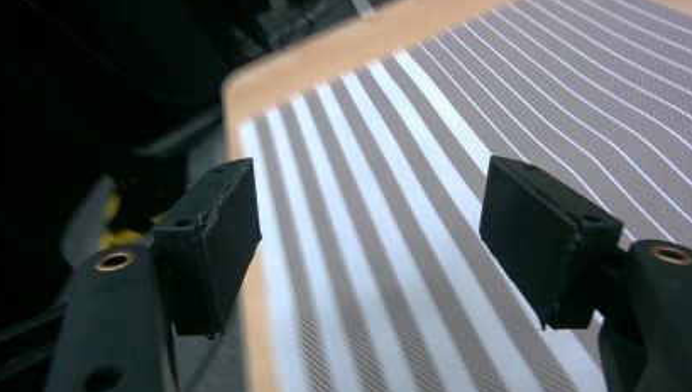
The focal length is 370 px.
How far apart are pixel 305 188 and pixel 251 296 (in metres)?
0.083

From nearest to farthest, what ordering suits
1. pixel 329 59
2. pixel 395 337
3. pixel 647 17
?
pixel 395 337
pixel 647 17
pixel 329 59

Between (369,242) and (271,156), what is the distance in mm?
120

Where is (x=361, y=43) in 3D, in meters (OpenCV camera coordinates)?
(0.015, -0.147, 0.353)

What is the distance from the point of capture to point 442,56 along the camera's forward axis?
0.304 meters

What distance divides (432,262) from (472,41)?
202 millimetres

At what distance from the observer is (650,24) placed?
255 mm

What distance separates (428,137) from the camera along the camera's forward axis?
0.843 ft

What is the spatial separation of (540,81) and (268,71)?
25.1cm

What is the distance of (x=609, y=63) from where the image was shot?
24.5cm

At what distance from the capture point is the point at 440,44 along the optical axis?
1.030 feet

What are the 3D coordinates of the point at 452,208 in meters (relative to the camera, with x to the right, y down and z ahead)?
(0.064, 0.008, 0.219)

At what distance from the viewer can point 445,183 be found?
0.231 meters

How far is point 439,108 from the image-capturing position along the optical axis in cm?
27.0

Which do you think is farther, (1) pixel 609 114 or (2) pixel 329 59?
(2) pixel 329 59

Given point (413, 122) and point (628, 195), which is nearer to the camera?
point (628, 195)

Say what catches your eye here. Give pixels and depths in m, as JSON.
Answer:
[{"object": "striped weave", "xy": [430, 205], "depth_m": 0.225}]

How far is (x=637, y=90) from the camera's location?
226 mm
